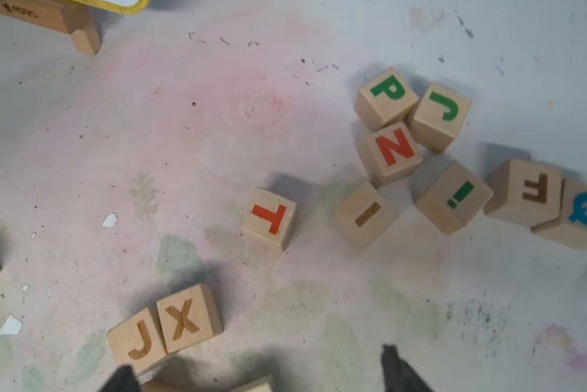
how far in front of the tool tip is the pale wooden letter block at (456, 196), along the approach
Round it.
roughly 0.14m

Does the end effector need a leftward or rightward shift to align with the pale wooden letter block at (456, 196)?
right

